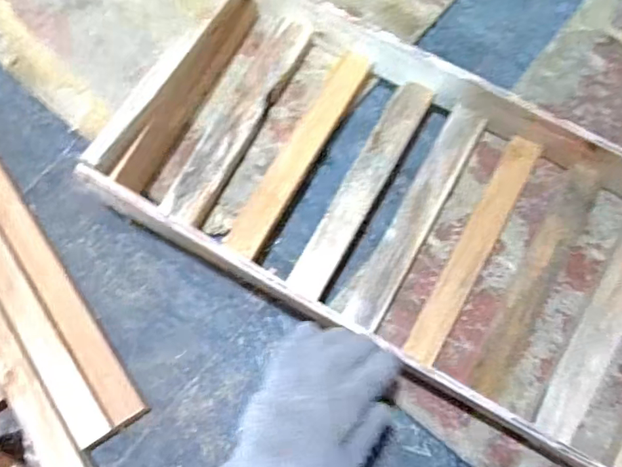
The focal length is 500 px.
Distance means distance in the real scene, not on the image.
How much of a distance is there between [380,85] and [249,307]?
30.7cm

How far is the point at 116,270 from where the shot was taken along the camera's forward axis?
56.3 cm

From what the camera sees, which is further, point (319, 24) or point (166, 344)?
point (319, 24)

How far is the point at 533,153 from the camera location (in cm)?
56.3

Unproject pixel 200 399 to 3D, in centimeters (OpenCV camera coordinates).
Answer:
(-11.8, 17.9, 51.7)

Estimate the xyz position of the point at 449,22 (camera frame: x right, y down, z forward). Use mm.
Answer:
(167, -248, 658)

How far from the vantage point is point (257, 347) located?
0.532 meters

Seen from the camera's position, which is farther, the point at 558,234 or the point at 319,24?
the point at 319,24

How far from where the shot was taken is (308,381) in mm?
373

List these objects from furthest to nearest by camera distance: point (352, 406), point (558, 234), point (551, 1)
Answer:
point (551, 1) → point (558, 234) → point (352, 406)

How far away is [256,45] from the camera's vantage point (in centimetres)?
62.3

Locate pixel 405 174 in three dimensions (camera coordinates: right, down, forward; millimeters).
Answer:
(108, -62, 592)

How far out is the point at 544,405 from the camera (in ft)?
1.581

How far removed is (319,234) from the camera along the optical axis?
0.540m

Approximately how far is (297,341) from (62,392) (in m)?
0.276

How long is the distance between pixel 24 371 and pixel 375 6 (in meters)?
0.575

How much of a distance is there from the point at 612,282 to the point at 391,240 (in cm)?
22.9

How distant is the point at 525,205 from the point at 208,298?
36.6cm

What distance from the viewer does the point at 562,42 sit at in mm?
644

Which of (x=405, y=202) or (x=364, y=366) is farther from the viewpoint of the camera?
(x=405, y=202)

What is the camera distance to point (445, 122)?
1.908 ft

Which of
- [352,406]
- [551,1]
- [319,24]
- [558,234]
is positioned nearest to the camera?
[352,406]

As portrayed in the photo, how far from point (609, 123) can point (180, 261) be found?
1.689 ft
